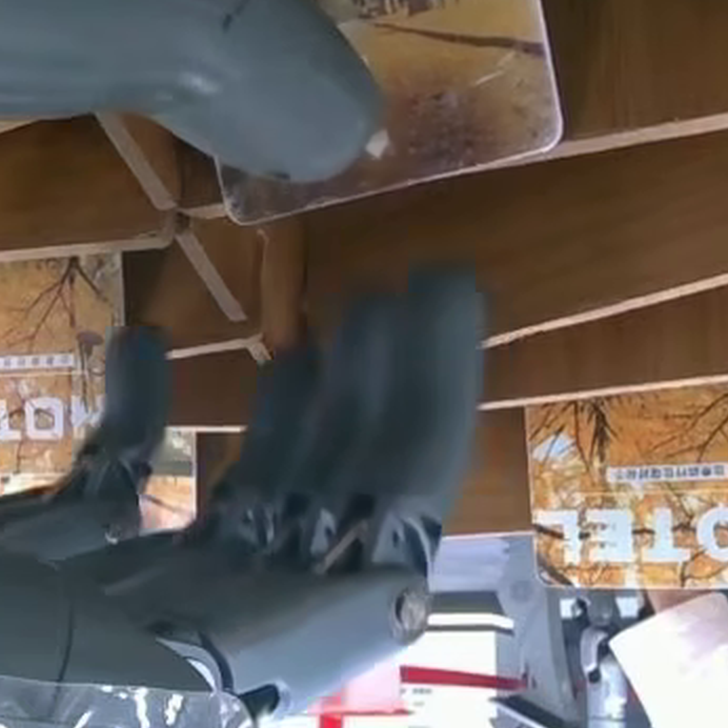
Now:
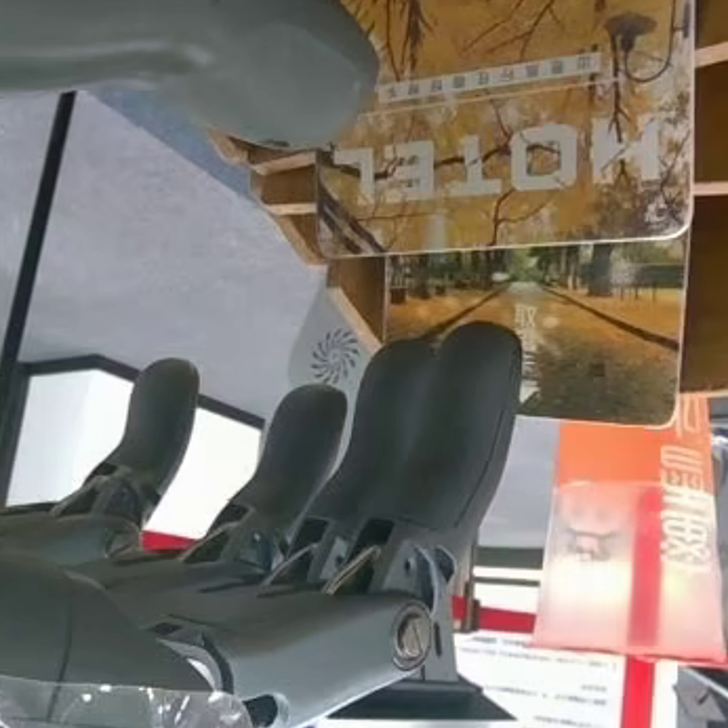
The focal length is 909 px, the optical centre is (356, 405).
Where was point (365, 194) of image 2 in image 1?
out of view
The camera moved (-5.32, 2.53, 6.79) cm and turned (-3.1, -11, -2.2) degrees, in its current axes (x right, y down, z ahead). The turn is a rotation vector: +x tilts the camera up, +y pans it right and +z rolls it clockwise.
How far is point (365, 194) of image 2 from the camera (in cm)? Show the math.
Match in image 1: out of view, so can't triangulate
Depth ≈ 13.2 cm
